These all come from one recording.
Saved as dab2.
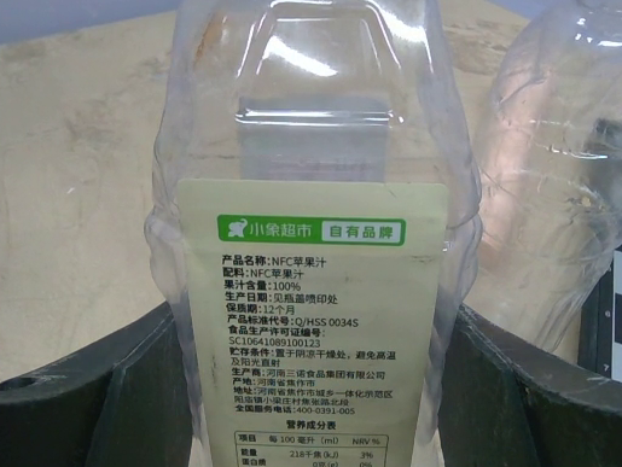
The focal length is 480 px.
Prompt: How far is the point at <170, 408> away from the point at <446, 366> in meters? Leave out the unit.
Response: 0.066

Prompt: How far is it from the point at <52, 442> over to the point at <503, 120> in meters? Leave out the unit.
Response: 0.153

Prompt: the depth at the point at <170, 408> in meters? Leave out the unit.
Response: 0.108

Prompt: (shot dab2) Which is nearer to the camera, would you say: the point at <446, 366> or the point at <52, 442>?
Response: point at <52, 442>

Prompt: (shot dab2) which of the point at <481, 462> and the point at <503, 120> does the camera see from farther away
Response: point at <503, 120>

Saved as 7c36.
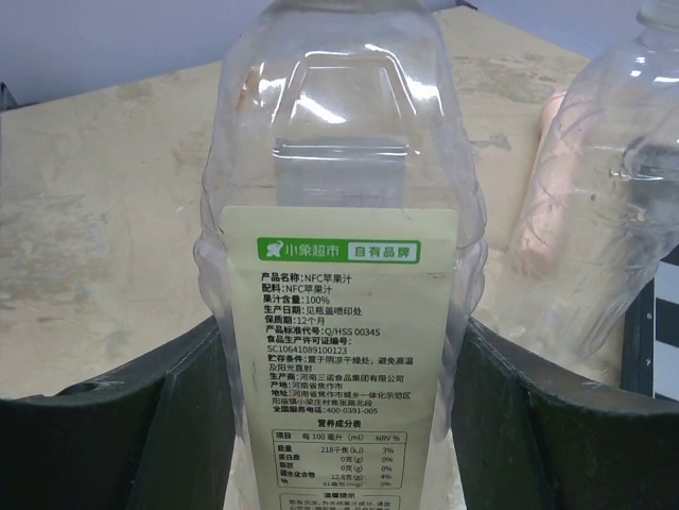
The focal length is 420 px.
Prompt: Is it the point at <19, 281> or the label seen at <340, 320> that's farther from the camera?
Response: point at <19, 281>

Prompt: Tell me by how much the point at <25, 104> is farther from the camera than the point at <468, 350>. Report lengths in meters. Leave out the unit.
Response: 0.431

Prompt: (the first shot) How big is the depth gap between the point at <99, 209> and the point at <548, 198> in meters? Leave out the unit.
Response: 0.173

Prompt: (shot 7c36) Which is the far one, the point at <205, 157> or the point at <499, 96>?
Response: point at <499, 96>

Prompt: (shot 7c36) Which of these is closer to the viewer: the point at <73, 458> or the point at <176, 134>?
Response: point at <73, 458>

